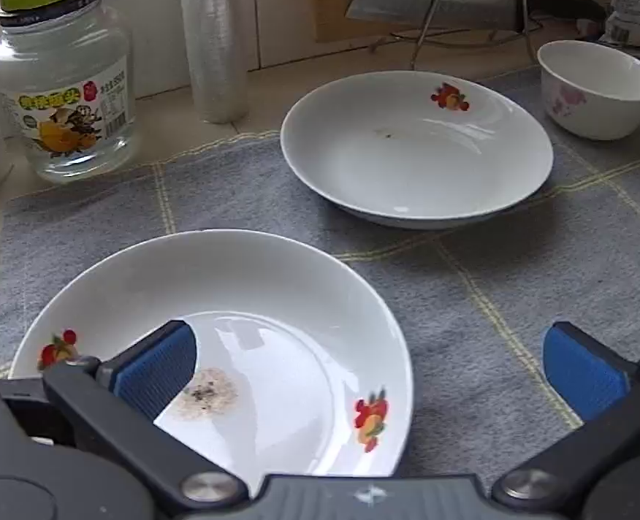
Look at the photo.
farther of the spot at pixel (183, 228) and the grey cloth at pixel (486, 292)	the spot at pixel (183, 228)
straight-line distance the grey cloth at pixel (486, 292) to the brown stain at pixel (210, 394)	16 centimeters
greater camera distance (the spot at pixel (98, 199), the brown stain at pixel (210, 394))	the spot at pixel (98, 199)
distance from camera to the spot at pixel (356, 23)	42 centimeters
foreground pick, the spot at pixel (162, 13) vs the spot at pixel (520, 149)	the spot at pixel (520, 149)
straight-line distance the spot at pixel (600, 361) to the spot at pixel (162, 13)	44 centimeters
the spot at pixel (600, 361) distance from lens	11 centimeters
range to the spot at pixel (627, 410)	8 centimeters
